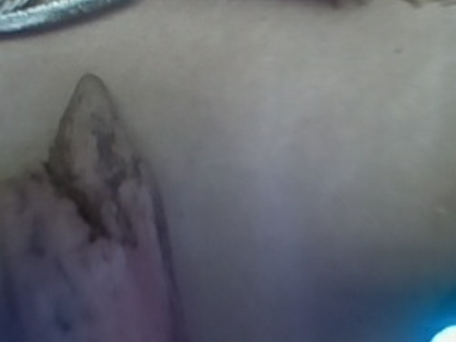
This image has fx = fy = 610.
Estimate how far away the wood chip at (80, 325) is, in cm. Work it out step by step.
Actual span ≈ 2.1 cm
Edge pixels: (20, 338), (179, 306)
Apparent span = sqrt((179 - 20)^2 + (338 - 306)^2) = 162 px
Depth = focal length * actual span / apparent span = 610 * 2.1 / 162 = 7.9 cm
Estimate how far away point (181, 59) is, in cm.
8.4
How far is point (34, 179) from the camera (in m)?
0.079
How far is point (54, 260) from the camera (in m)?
0.076
